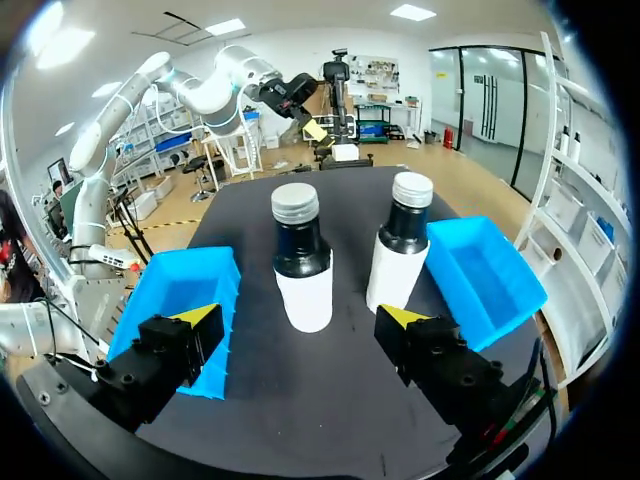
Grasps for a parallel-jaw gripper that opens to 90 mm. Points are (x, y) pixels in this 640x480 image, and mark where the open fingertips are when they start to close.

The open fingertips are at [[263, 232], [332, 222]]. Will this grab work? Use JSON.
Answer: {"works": true}

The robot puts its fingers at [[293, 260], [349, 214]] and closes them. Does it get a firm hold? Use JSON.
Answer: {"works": false, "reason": "slips"}

